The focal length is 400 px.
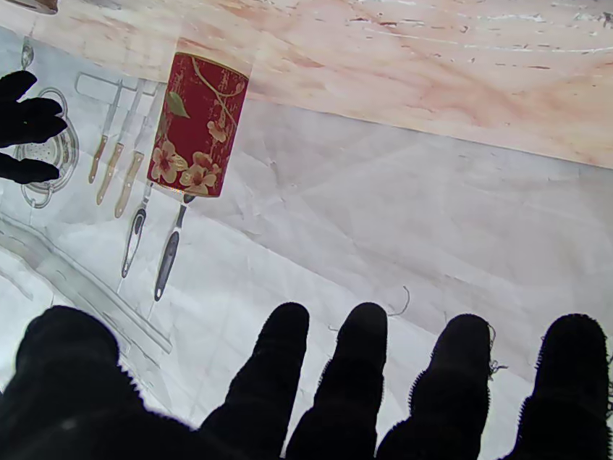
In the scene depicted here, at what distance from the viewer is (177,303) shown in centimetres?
72.8

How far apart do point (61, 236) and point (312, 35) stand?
2.892ft

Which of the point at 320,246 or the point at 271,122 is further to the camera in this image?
the point at 271,122

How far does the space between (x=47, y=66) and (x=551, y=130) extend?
47.14 inches

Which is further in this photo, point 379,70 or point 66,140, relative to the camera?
point 66,140

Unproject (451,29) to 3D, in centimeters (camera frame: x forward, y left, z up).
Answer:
(22.2, -8.3, 11.4)

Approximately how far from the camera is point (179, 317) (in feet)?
2.368

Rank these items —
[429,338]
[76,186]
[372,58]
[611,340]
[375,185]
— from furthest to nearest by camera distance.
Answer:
[76,186] → [375,185] → [429,338] → [611,340] → [372,58]

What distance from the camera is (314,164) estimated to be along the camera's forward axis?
0.608 meters

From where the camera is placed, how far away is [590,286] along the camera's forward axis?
1.348 ft

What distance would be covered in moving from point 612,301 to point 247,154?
0.547 meters

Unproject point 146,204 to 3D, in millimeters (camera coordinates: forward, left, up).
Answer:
(804, 319, 50)

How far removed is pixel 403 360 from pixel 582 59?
0.389m

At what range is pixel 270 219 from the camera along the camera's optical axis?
2.093 feet

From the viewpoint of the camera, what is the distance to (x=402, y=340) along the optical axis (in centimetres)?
50.2

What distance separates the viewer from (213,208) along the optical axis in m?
0.705

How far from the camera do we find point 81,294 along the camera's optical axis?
0.880m
